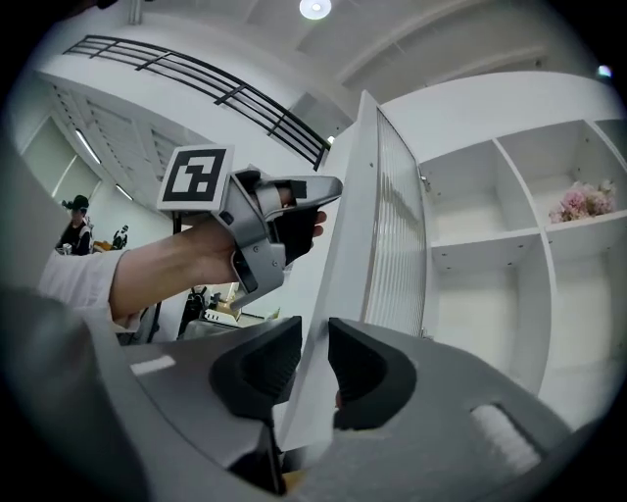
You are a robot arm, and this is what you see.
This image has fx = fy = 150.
Q: Estimate depth: pixel 312,204.
A: approx. 0.145 m
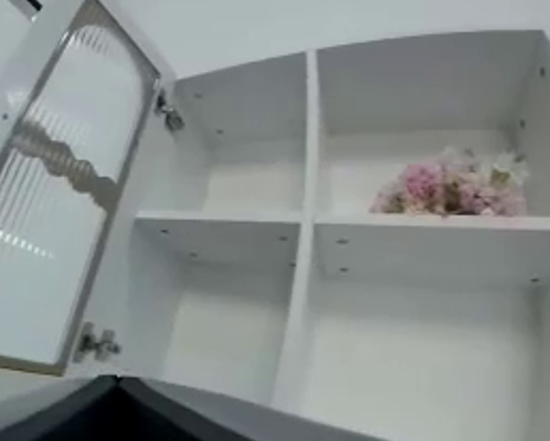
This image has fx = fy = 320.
Q: Estimate depth: pixel 143,60.
A: approx. 0.510 m
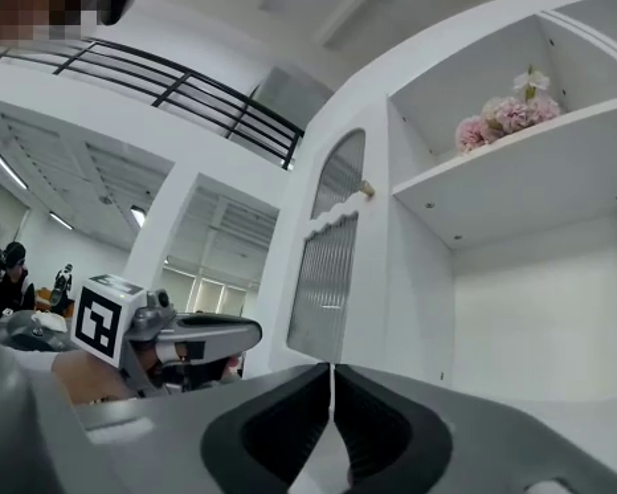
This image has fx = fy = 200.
Q: Estimate depth: pixel 301,272.
A: approx. 0.433 m
